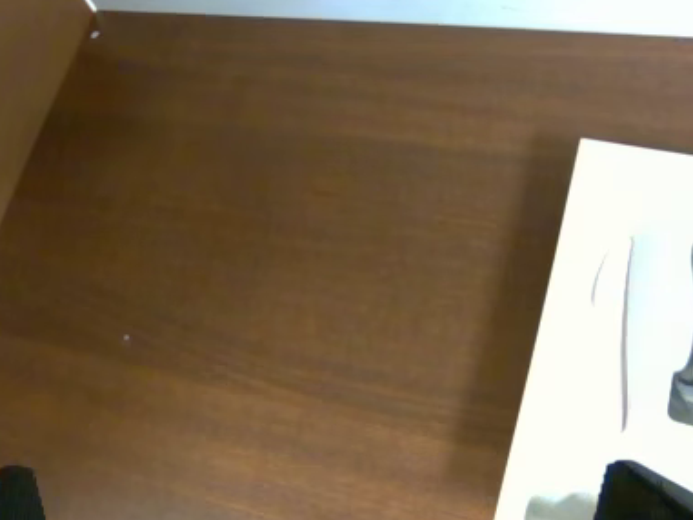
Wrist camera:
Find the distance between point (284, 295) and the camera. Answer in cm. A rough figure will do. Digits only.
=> 56
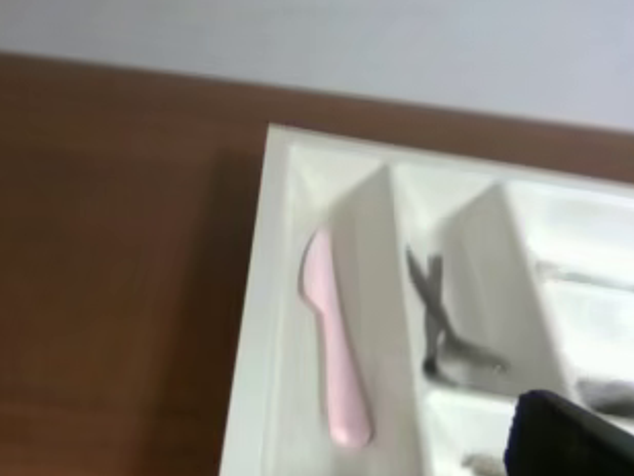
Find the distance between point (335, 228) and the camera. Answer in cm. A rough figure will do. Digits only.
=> 51
